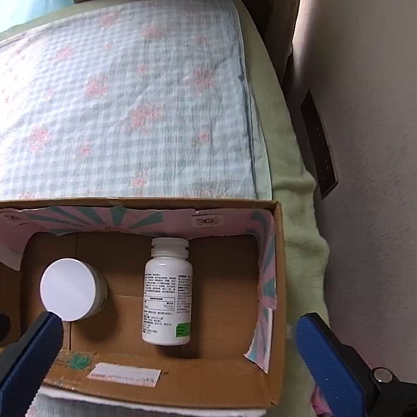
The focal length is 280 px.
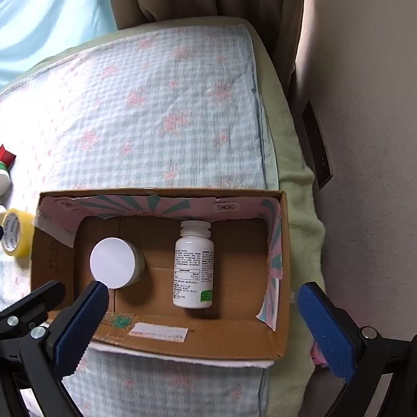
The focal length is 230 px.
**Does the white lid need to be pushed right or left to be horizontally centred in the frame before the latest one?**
right

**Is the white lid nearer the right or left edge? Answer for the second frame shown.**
left

